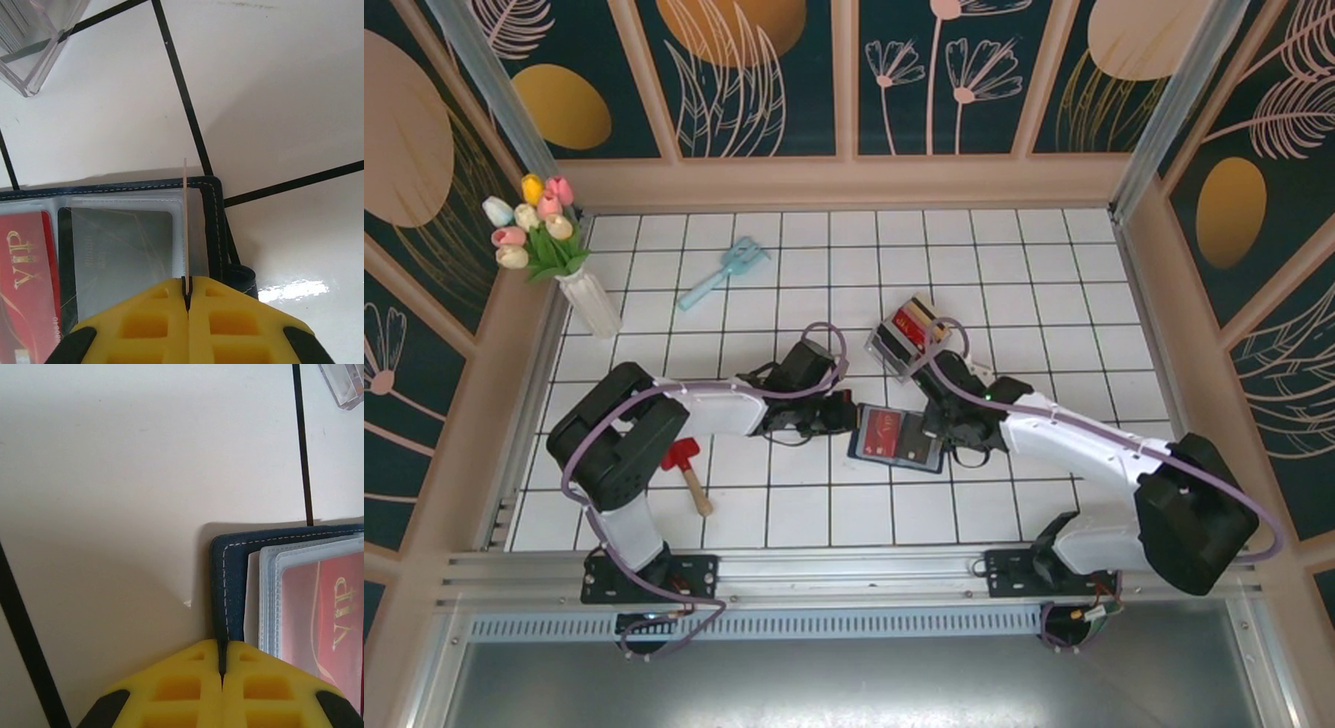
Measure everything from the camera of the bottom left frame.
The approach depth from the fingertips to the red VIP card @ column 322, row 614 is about 1.9 cm.
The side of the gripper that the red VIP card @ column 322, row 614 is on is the right.
